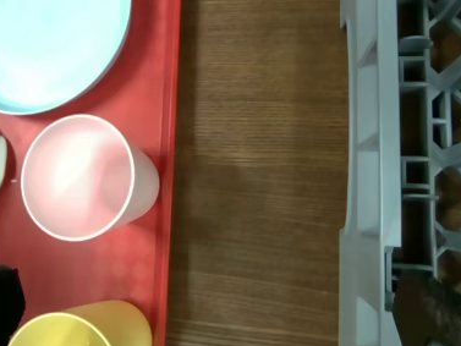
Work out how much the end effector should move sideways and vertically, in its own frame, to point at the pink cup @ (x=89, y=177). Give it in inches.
Left: 3.6 in, down: 3.3 in
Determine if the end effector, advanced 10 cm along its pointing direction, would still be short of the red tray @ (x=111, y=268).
Yes
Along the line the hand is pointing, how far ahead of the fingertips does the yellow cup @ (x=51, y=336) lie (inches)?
3.8 in
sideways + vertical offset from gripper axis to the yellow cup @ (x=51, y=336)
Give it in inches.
Left: 3.7 in, down: 5.4 in
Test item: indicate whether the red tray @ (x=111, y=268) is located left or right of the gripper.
Left
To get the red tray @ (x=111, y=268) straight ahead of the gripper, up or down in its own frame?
Down
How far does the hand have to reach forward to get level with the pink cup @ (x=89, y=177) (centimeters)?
19.8 cm
